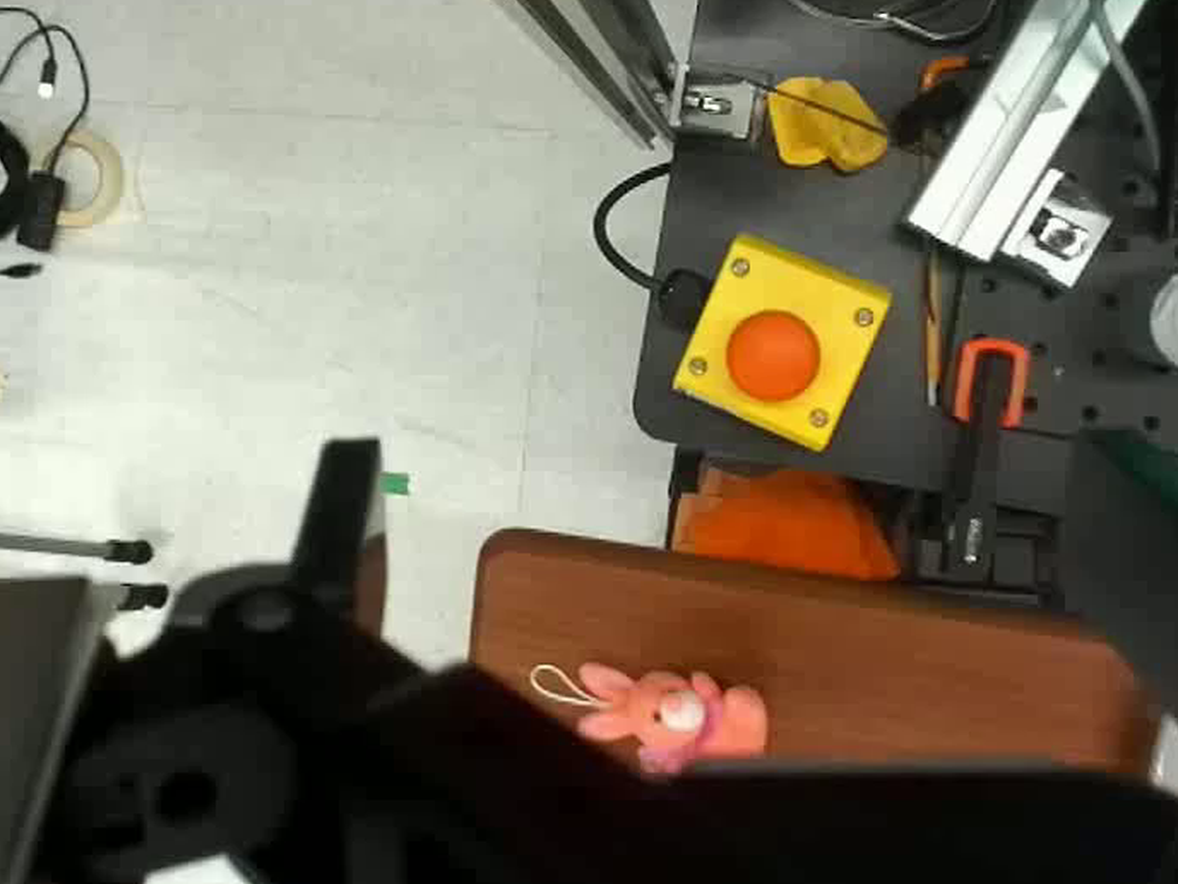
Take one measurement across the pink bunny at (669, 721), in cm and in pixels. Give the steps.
Real span ≈ 8.6 cm
Opposite edges: (587, 715), (768, 730)
Apparent span = sqrt((768 - 587)^2 + (730 - 715)^2) = 182 px
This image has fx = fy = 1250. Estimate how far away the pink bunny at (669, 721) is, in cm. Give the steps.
Distance from the camera = focal length * real span / apparent span = 1250 * 8.6 / 182 = 59.1 cm
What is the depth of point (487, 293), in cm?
137.5
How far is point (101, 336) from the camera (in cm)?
150.0
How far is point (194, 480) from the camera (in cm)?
147.9
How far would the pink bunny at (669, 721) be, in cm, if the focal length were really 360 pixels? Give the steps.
Distance from the camera = focal length * real span / apparent span = 360 * 8.6 / 182 = 17.0 cm
